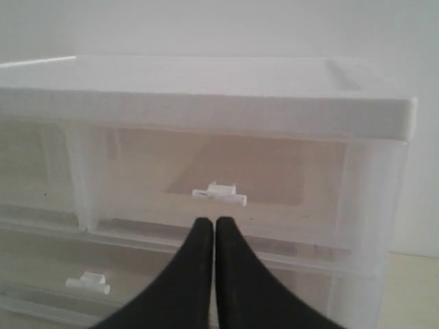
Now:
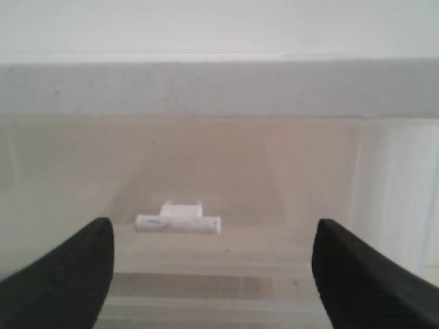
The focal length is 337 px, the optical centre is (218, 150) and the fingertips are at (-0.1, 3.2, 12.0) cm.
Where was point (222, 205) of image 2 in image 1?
[251, 187]
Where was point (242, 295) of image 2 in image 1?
[272, 251]
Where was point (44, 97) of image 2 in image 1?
[140, 113]
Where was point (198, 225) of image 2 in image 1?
[231, 199]
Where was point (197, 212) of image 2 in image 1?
[232, 191]
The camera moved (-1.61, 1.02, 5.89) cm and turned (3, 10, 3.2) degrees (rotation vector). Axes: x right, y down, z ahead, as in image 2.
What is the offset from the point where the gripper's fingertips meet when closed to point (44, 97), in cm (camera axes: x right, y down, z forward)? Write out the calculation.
Match in image 1: (140, 113)
Lens distortion: small
Without the rotation = (140, 113) rotated by (-3, -10, -3.2) degrees = (74, 136)
Disparity in y = 136 - 97 = 39 px
Pixels from centre = 136 - 150 = -14 px
Depth = (focal length × move down - pixels from centre × move ahead) / disparity = (337 × 1.02 - (-14) × 5.89) / 39 = (343.74 - (-82.46)) / 39 = 426.2 / 39 = 10.9 cm
Right of the camera = (x - centre x) × depth / focal length = (44 - 218) × 10.9 / 337 = -5.6 cm
Down from the camera = (y - centre y) × depth / focal length = (97 - 150) × 10.9 / 337 = -1.7 cm
Offset = (right, down, depth) - fingertips = (-5.6, -1.7, 10.9) - (-0.1, 3.2, 12.0) = (-5.5, -4.9, -1.1) cm
Between the fingers? no
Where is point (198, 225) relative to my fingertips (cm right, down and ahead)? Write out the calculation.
Match in image 1: (231, 199)
Lens distortion: small
Without the rotation = (231, 199) rotated by (-3, -10, -3.2) degrees = (175, 219)
Disparity in x = 175 - 198 = -23 px
Pixels from centre = 175 - 218 = -43 px
Depth = (focal length × move right - pixels from centre × move ahead) / disparity = (337 × (-1.61) - (-43) × 5.89) / (-23) = (-542.57 - (-253.27)) / (-23) = -289.3 / (-23) = 12.6 cm
Right of the camera = (x - centre x) × depth / focal length = (198 - 218) × 12.6 / 337 = -0.7 cm
Down from the camera = (y - centre y) × depth / focal length = (225 - 150) × 12.6 / 337 = 2.8 cm
Offset = (right, down, depth) - fingertips = (-0.7, 2.8, 12.6) - (-0.1, 3.2, 12.0) = (-0.6, -0.4, 0.6) cm
Between the fingers? maybe
